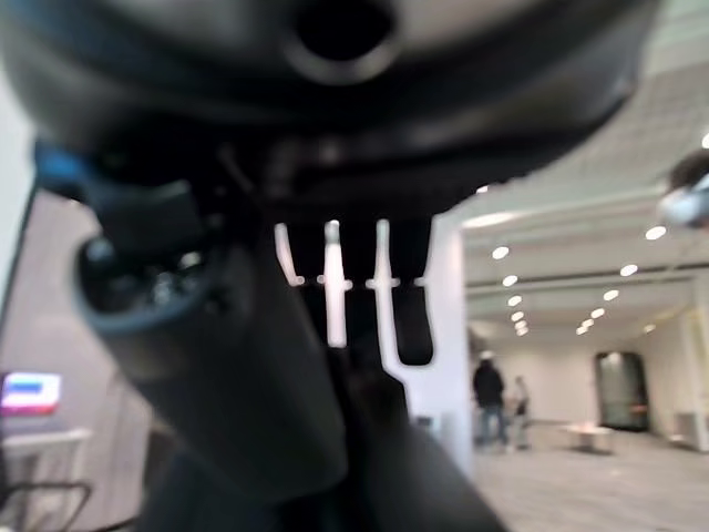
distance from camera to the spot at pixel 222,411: 2.4 inches
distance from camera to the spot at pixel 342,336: 4.9 inches
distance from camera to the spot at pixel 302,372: 2.7 inches
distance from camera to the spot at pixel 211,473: 2.7 inches
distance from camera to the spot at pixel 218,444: 2.5 inches
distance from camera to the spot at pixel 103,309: 2.1 inches
